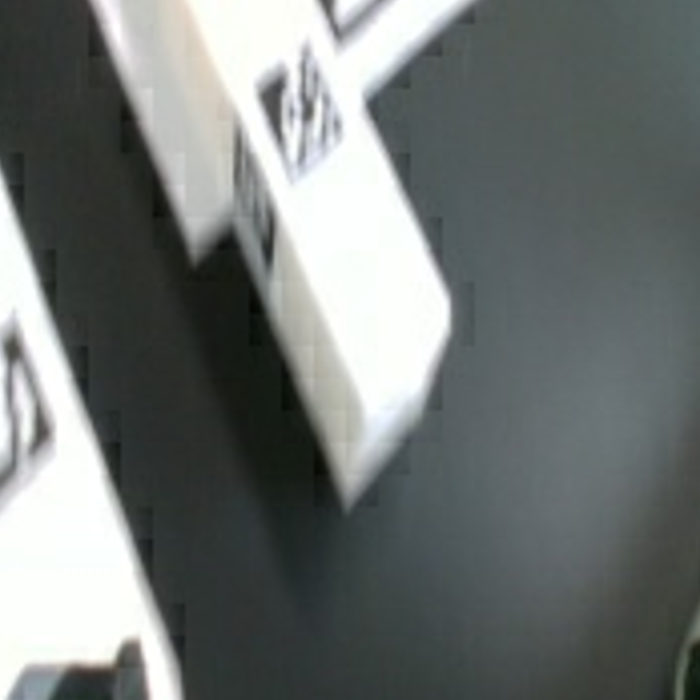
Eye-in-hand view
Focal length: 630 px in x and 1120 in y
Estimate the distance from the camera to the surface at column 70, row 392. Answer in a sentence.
The distance from the camera to the surface at column 70, row 392 is 14.5 centimetres.
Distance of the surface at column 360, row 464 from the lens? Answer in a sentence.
Judging by eye, the surface at column 360, row 464 is 17.5 centimetres from the camera.
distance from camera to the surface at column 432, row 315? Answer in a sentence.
Along the camera's viewing axis, the surface at column 432, row 315 is 16.7 centimetres out.
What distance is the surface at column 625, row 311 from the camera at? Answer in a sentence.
The depth of the surface at column 625, row 311 is 21.7 centimetres.
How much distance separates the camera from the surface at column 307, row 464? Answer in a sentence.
The depth of the surface at column 307, row 464 is 18.2 centimetres.
